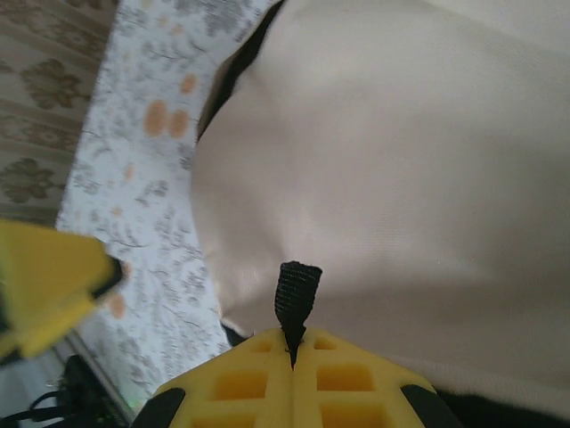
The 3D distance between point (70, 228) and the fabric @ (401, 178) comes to 439 millimetres.
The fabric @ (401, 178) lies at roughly 153 millimetres from the camera.
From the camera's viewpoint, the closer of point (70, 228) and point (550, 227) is point (550, 227).
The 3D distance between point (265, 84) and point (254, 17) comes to 131 millimetres.
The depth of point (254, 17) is 292 millimetres.
